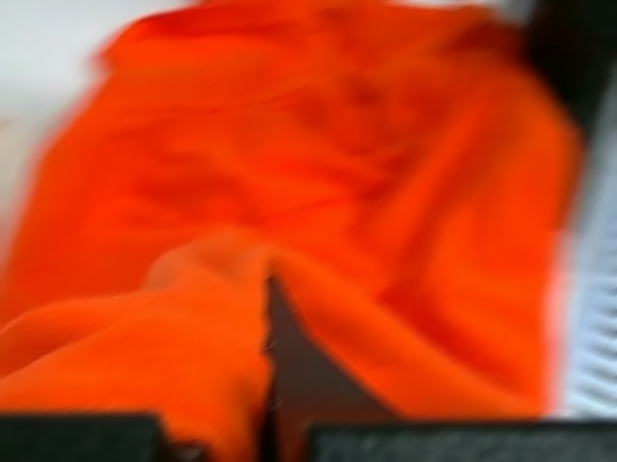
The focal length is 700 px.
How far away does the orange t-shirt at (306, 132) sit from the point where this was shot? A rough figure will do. 382 millimeters.
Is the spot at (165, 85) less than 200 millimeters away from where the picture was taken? No.
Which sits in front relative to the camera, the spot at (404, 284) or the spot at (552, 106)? The spot at (404, 284).
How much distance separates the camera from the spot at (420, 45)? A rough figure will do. 411 millimeters.
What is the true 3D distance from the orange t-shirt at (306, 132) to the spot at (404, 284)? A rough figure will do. 107 millimeters.
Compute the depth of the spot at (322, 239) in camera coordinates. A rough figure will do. 345 millimeters.
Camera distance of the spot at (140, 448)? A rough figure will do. 35 millimeters.
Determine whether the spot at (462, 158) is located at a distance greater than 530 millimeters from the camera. No.
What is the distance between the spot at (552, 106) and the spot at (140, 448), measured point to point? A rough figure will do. 382 millimeters.
